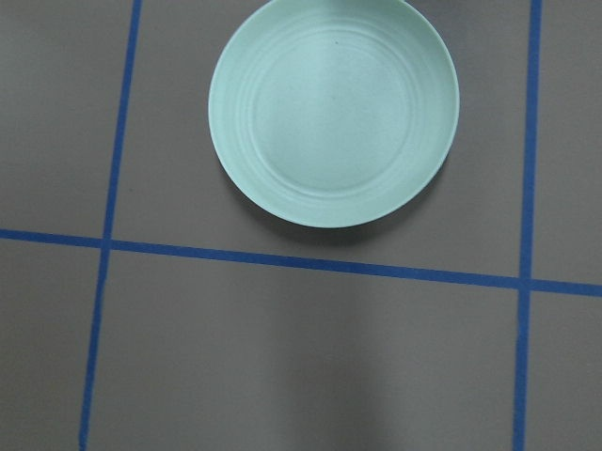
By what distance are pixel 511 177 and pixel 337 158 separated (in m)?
0.159

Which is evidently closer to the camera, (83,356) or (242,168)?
(242,168)

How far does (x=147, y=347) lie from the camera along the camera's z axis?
0.436m

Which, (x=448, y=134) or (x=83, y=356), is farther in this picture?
(x=83, y=356)

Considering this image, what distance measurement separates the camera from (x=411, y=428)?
390mm

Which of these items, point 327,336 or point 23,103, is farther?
point 23,103

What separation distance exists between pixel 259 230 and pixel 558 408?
1.016 feet

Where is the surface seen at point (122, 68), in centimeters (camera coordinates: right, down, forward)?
(-19.2, -16.8, 46.7)

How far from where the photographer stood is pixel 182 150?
44.8 centimetres

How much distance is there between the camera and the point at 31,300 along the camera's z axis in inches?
18.12

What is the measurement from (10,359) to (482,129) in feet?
1.747

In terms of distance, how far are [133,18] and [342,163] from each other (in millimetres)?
283

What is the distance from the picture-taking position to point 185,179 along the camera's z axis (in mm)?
445

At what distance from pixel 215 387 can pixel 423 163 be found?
11.37 inches

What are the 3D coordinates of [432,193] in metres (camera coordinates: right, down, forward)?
(0.122, -0.029, 0.405)

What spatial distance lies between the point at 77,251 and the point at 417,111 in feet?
1.223

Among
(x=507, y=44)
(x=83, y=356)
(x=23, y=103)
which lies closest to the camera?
(x=507, y=44)

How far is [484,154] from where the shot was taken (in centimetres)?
40.0

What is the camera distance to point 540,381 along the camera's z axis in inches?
14.85

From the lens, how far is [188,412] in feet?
1.389

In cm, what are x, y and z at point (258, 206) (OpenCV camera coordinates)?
(-4.3, -1.8, 43.0)

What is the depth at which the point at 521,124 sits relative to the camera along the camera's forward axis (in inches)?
15.65

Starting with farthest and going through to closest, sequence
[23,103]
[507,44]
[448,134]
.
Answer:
[23,103] > [507,44] > [448,134]
